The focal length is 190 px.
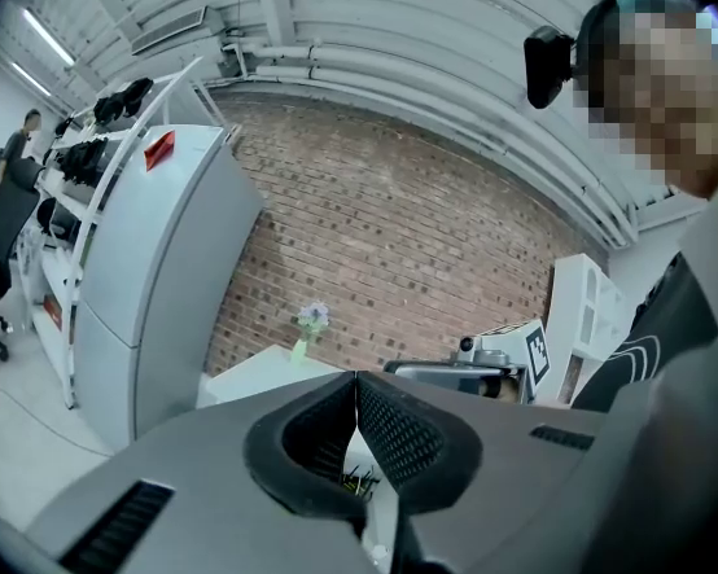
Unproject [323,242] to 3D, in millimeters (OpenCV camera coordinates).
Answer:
(-227, -281, 1213)

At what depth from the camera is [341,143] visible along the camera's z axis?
1300 mm

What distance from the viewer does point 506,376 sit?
0.521 feet

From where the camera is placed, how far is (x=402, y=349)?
46.53 inches

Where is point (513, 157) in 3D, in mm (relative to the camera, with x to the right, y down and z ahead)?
(1381, -1136, 1267)

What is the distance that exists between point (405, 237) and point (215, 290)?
120.7 centimetres

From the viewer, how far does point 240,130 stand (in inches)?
49.76

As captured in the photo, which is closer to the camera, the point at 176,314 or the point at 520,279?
the point at 176,314

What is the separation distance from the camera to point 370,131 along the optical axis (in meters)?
1.329

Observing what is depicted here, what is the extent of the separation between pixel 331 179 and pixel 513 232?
1.498 meters

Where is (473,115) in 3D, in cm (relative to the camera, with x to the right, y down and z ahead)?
(96.0, -140.9, 116.0)

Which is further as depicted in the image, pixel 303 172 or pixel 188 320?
pixel 303 172

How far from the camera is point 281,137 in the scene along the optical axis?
127.5 cm

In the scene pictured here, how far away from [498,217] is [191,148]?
1951mm

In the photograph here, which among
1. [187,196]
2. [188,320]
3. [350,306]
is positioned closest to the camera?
[187,196]

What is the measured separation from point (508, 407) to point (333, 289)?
3.761ft

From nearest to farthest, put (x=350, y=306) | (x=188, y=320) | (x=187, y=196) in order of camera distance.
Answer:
(x=187, y=196), (x=188, y=320), (x=350, y=306)

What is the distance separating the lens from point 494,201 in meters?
1.340

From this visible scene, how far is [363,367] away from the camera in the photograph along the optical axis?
115.5 centimetres

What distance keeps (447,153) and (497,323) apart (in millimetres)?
1406

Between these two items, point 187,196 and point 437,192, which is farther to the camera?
point 437,192

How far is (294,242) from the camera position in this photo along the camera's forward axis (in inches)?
47.26

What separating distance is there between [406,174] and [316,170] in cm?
65.8
